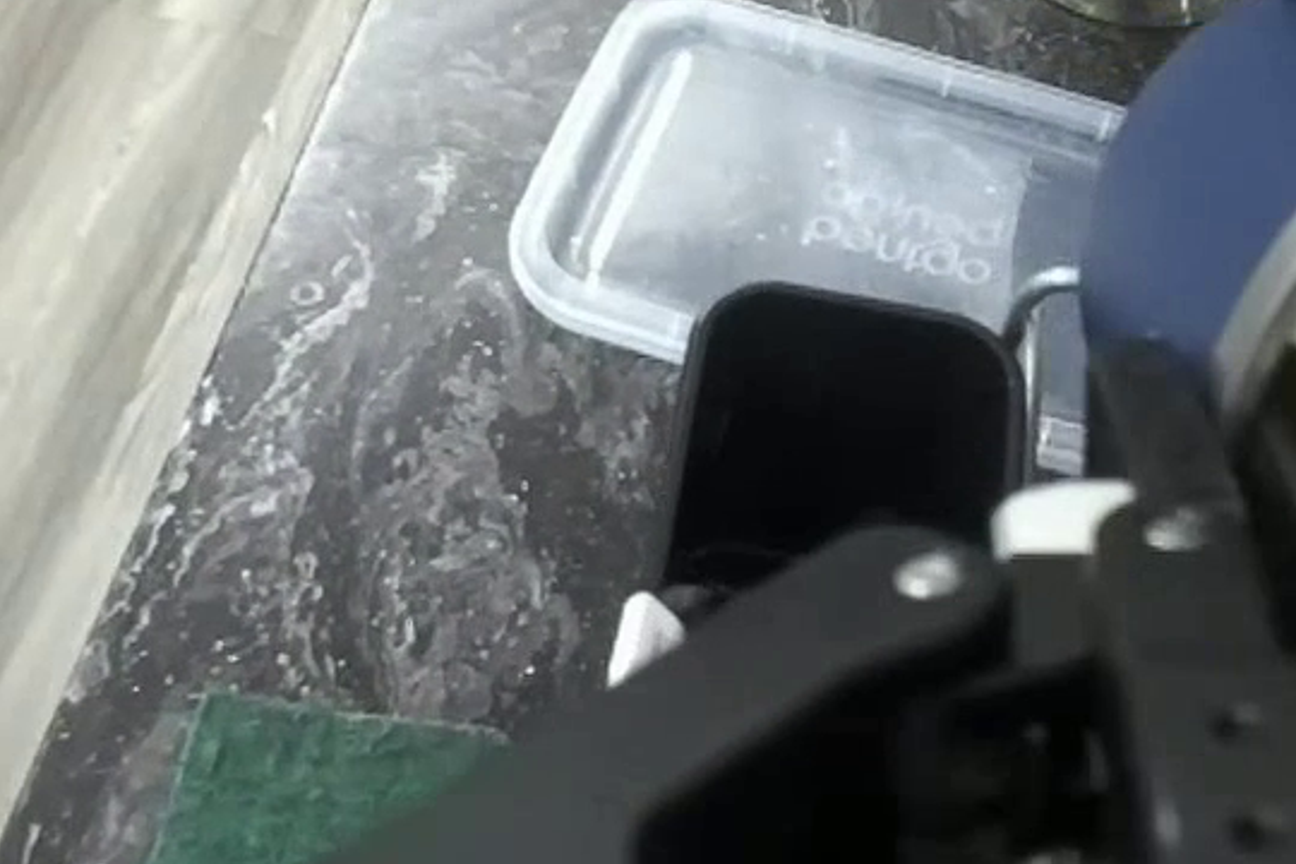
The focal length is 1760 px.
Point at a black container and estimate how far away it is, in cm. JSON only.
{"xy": [850, 426], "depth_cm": 33.9}
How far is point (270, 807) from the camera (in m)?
0.391
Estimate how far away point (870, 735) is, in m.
0.110
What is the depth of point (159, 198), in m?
1.642
